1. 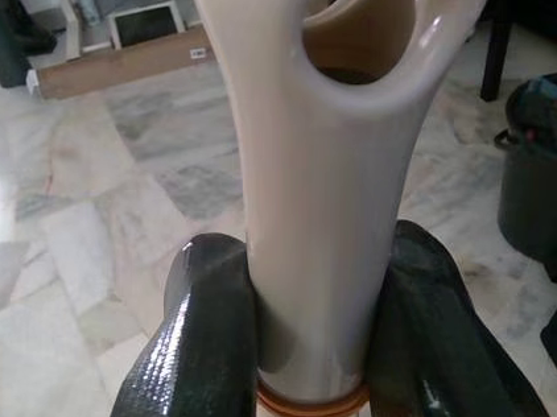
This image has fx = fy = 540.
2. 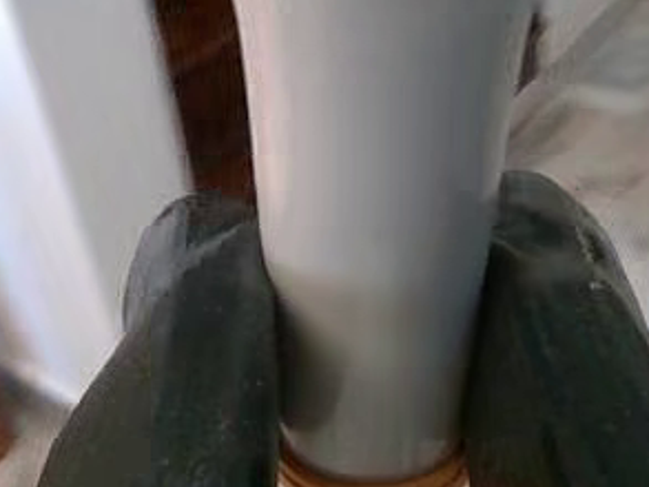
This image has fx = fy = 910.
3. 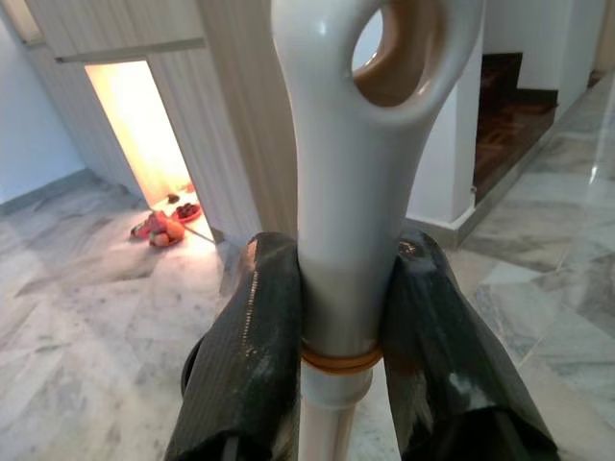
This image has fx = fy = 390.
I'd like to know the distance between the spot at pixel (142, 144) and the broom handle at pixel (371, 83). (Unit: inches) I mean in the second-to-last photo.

The actual distance between the spot at pixel (142, 144) and the broom handle at pixel (371, 83) is close to 33.5 inches.

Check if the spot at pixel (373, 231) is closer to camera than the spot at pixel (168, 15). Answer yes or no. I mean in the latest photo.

yes

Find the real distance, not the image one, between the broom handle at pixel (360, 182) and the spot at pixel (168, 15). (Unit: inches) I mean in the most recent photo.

The spot at pixel (168, 15) lies at a distance from the broom handle at pixel (360, 182) of about 48.2 inches.

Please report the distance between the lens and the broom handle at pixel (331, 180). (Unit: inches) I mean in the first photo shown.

The broom handle at pixel (331, 180) has a depth from the camera of 2.5 inches.

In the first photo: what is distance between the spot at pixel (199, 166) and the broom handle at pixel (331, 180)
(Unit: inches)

The spot at pixel (199, 166) and the broom handle at pixel (331, 180) sit about 52.2 inches from each other.

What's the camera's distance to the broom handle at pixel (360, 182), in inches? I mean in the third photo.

From the lens, the broom handle at pixel (360, 182) is about 2.6 inches away.

